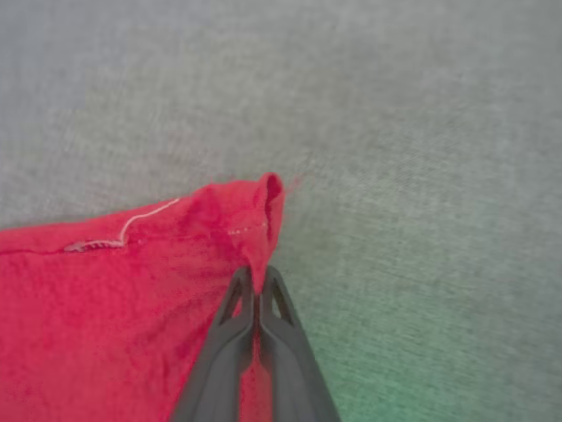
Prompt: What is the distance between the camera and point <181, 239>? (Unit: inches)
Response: The distance between the lens and point <181, 239> is 4.2 inches.

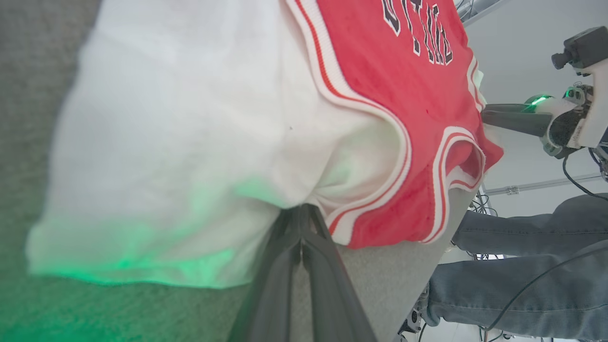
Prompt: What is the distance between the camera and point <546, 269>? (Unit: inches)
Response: The distance between the lens and point <546, 269> is 19.8 inches.

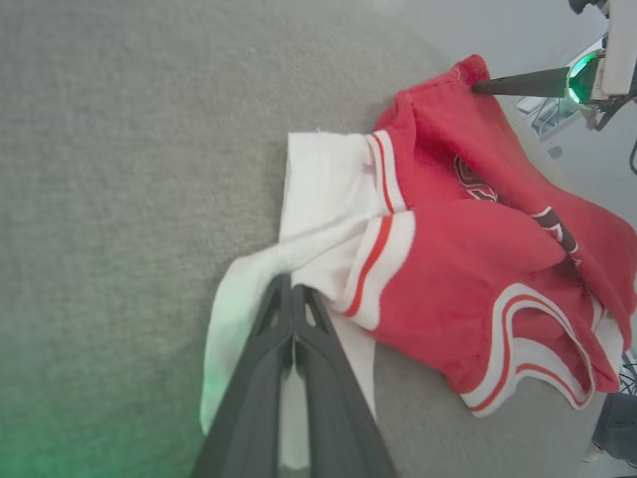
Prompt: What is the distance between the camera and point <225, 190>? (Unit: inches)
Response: The distance between the lens and point <225, 190> is 5.0 inches.

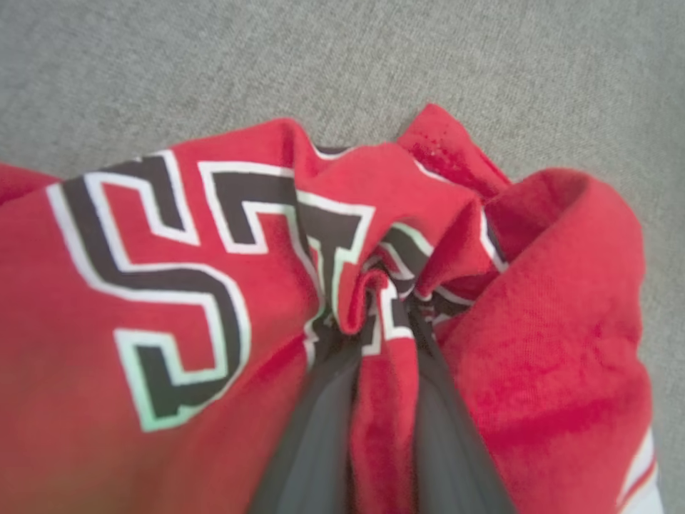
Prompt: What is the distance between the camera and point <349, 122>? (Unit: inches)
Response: The distance between the lens and point <349, 122> is 4.5 inches.

